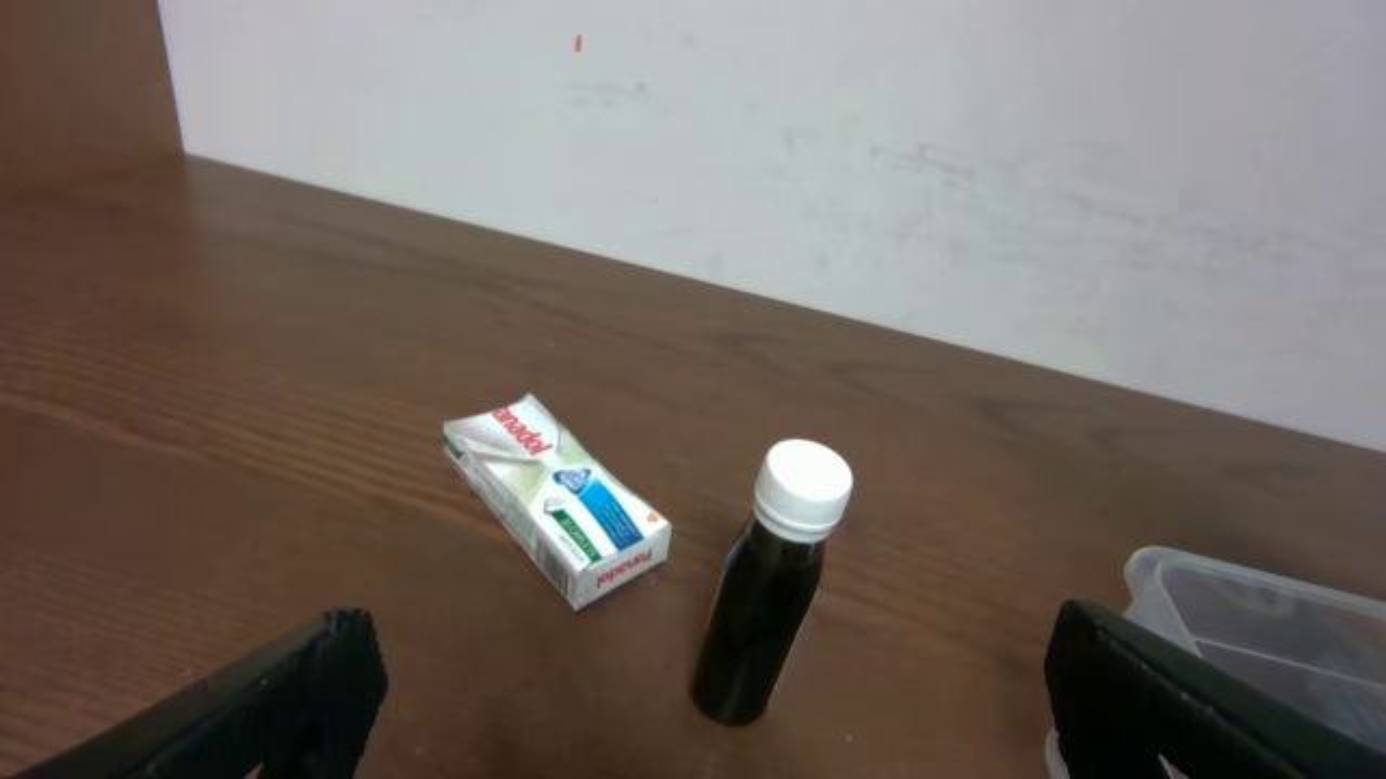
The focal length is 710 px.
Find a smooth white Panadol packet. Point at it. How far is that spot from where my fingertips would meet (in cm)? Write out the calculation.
Where the fingertips would meet: at (690, 640), depth ≈ 9.5 cm
Smooth white Panadol packet: at (590, 531), depth ≈ 29.4 cm
Ahead = object depth - fingertip depth = 29.4 - 9.5 = 19.9 cm
Right of the fingertips ≈ -4.4 cm
Down from the fingertips ≈ 2.5 cm
Distance = √(ahead² + right² + down²) = √(19.9² + (-4.4)² + 2.5²) = 20.5 cm
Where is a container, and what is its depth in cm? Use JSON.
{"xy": [1291, 635], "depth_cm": 25.5}
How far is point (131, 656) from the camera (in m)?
0.244
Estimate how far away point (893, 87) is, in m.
0.515
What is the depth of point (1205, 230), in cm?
52.8
